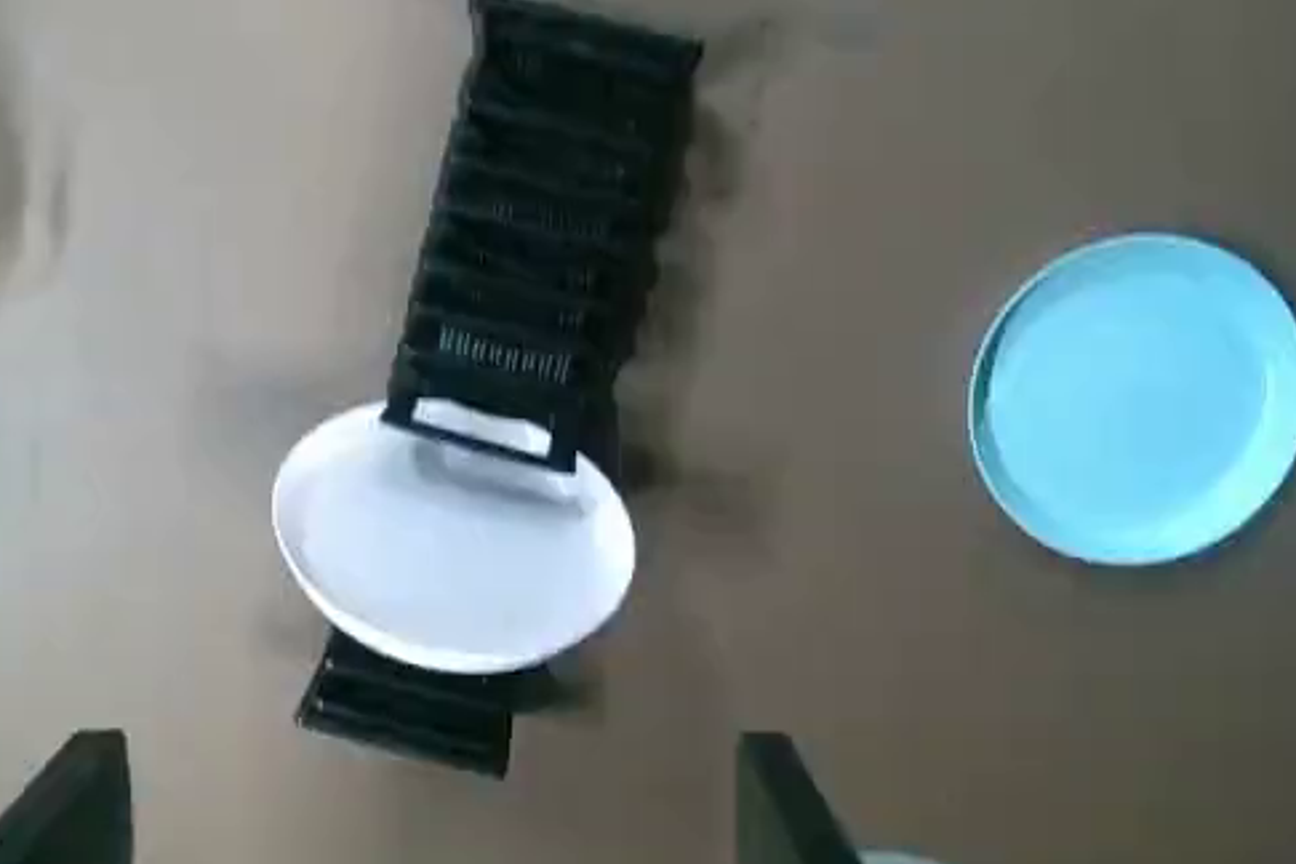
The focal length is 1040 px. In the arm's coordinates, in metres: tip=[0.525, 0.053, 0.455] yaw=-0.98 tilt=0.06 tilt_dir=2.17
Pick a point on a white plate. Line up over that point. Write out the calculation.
White plate: pixel (454, 561)
Where the gripper would land: (526, 392)
Error right in the image ≈ -0.036 m
Error up in the image ≈ -0.082 m
Image right, in the arm's axes = (cos(yaw), sin(yaw)) = (cos(-0.98), sin(-0.98)) = (0.557, -0.830)
Image up, in the arm's axes = (-sin(yaw), cos(yaw)) = (0.830, 0.557)
Move = error right × image right + error up × image up = -0.036 × (0.557, -0.830) + (-0.082) × (0.830, 0.557) = (-0.088, -0.016) m
Goal = tip + move = (0.525, 0.053) + (-0.088, -0.016) = (0.437, 0.037) m
Distance to move = √((-0.088)² + (-0.016)²) = 0.089 m
Lined up before moving (within 0.02 m)? 0.089 ≥ 0.02, so no
